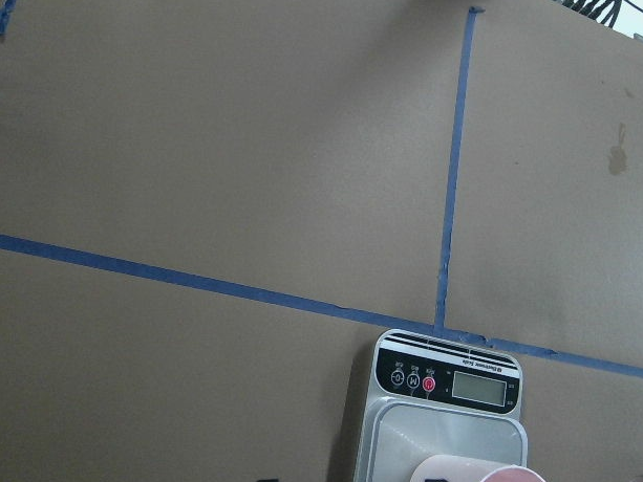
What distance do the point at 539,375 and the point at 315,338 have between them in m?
0.23

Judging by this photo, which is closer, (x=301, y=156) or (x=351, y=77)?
(x=301, y=156)

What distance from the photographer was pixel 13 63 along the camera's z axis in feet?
1.17

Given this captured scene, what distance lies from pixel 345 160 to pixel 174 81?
157 mm

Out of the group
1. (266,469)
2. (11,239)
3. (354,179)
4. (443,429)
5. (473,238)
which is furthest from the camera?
(473,238)

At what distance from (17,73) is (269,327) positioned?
10.47 inches

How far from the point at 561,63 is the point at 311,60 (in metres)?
0.30

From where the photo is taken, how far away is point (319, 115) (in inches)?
17.14

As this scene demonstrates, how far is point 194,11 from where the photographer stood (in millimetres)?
412

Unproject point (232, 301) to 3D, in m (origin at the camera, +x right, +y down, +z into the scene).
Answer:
(-0.070, 0.047, 0.380)

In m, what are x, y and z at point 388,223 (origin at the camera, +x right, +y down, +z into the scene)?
(0.061, -0.016, 0.440)

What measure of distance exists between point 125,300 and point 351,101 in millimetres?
260

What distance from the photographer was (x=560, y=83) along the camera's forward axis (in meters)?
0.55

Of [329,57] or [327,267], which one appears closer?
[327,267]

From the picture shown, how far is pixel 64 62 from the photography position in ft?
1.21

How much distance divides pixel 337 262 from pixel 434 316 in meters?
0.10

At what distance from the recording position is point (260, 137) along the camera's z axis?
1.354 ft

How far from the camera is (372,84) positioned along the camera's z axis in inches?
18.13

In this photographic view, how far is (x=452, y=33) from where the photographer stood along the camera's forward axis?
504 mm

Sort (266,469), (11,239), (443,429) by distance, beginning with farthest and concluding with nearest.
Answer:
(443,429) → (266,469) → (11,239)

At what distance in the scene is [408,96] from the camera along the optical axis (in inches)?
18.58

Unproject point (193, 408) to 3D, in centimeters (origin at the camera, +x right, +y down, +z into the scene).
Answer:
(-9.4, 12.3, 35.7)
